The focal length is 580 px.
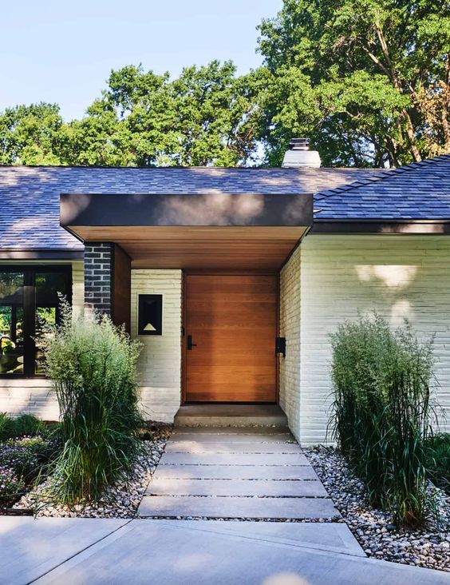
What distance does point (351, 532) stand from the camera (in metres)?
3.86

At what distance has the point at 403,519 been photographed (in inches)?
151

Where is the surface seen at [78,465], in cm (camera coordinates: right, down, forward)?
(-107, 126, 426)

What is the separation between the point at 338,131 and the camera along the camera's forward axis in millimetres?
21062

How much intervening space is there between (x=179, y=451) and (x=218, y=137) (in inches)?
757

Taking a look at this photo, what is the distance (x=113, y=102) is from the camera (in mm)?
24875

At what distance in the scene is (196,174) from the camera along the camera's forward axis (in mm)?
10453

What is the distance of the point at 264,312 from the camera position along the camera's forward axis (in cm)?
934

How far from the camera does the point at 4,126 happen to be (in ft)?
85.9

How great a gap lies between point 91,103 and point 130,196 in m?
21.2

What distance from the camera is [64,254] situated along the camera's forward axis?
7.78 metres

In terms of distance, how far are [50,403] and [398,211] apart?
526 centimetres

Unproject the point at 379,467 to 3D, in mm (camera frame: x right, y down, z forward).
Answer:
(1079, 1218, 4082)

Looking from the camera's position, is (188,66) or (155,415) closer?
(155,415)

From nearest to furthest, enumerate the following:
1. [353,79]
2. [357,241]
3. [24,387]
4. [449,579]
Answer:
[449,579]
[357,241]
[24,387]
[353,79]

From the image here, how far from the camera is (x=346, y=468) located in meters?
5.34

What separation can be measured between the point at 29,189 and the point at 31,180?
584 millimetres

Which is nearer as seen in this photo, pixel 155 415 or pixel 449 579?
pixel 449 579

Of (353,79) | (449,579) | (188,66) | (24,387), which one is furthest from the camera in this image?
(188,66)

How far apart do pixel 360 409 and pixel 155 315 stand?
4.75m

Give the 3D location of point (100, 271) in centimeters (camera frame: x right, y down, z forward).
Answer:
(-137, -23, 640)

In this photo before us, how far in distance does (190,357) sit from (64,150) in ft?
60.4

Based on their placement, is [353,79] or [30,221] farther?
[353,79]
